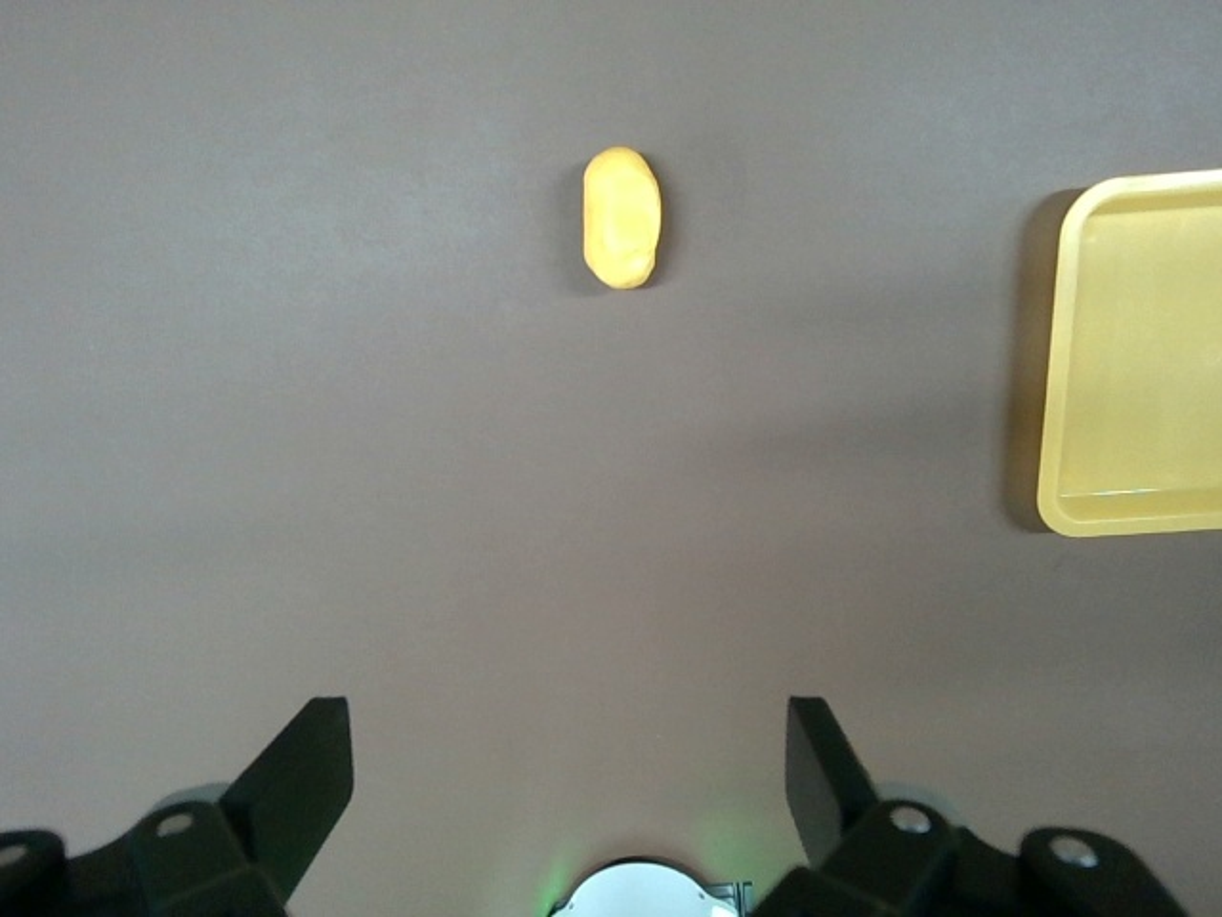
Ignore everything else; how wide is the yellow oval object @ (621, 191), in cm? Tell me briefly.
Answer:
The yellow oval object @ (621, 191): about 4.8 cm.
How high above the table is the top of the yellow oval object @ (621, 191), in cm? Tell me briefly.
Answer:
It reaches 6.4 cm.
